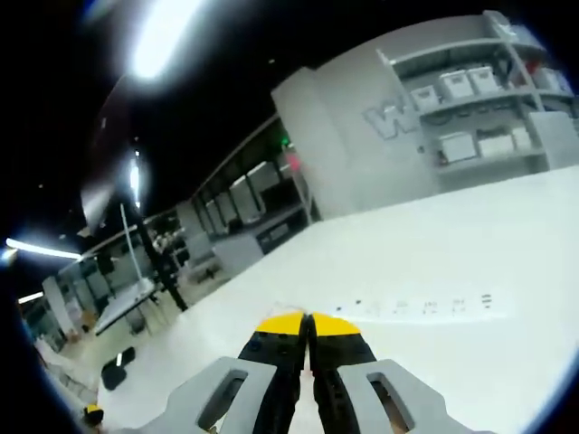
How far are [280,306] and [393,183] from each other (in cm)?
261.9

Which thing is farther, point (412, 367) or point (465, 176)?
point (465, 176)

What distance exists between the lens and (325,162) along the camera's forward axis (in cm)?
272.9

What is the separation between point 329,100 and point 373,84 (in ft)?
2.408

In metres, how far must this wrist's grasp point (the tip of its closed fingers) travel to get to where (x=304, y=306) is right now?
0.247

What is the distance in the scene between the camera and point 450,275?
23.7cm

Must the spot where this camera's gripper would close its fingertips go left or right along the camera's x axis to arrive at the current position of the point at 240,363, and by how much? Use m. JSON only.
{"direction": "left", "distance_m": 0.034}

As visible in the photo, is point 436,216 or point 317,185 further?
point 317,185

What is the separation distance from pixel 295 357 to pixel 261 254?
2.164 m

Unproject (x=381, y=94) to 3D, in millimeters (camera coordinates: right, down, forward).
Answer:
(1129, -1863, 2143)

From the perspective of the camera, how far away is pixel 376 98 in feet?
7.201

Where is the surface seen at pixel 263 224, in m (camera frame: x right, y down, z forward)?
(-0.475, 0.018, 2.276)

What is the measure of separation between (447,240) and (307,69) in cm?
317.2

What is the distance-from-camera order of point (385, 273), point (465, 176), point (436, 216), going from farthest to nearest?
point (465, 176)
point (436, 216)
point (385, 273)

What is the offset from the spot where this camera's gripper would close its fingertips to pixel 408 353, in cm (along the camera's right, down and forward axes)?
(10.9, 9.4, 3.0)

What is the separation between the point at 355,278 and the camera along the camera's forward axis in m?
0.374

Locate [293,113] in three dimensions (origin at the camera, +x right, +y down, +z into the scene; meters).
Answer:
(-0.152, -1.731, 2.666)

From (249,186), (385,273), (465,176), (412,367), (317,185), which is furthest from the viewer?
(249,186)

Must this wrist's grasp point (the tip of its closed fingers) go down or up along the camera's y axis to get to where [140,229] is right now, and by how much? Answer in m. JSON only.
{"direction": "up", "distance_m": 0.034}

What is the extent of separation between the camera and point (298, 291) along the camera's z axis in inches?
16.32

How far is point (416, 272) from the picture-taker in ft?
0.966

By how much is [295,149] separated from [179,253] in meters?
2.991

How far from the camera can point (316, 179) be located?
2.877 metres

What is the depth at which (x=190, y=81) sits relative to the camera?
5.508 ft

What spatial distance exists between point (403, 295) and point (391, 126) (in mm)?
2748

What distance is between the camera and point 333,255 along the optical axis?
540 mm

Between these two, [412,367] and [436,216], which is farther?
[436,216]
